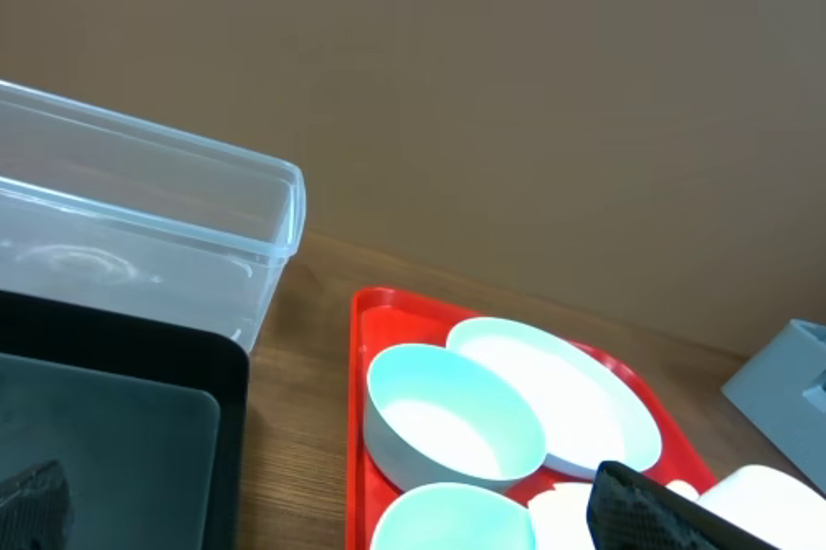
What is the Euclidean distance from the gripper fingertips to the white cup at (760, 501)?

The gap is 0.315 meters.

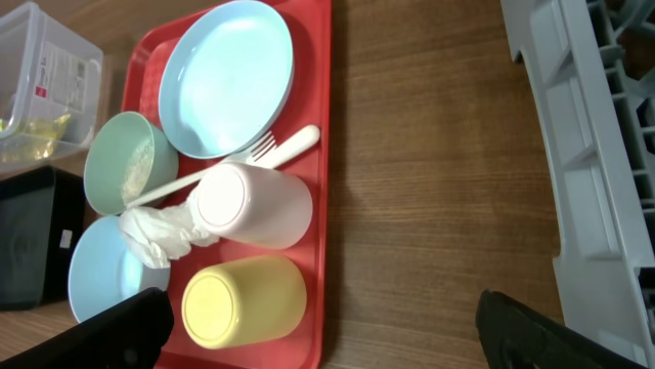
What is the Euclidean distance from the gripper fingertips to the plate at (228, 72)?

The gap is 0.351 meters.

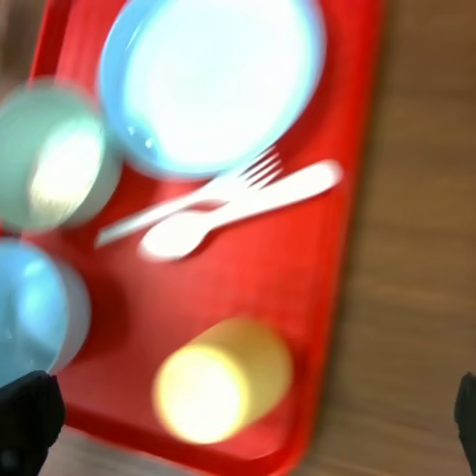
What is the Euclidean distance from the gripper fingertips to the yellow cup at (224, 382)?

The gap is 0.151 meters.

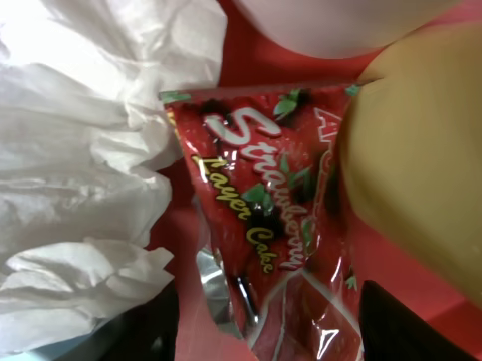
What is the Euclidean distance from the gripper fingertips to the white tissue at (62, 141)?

The gap is 0.067 meters.

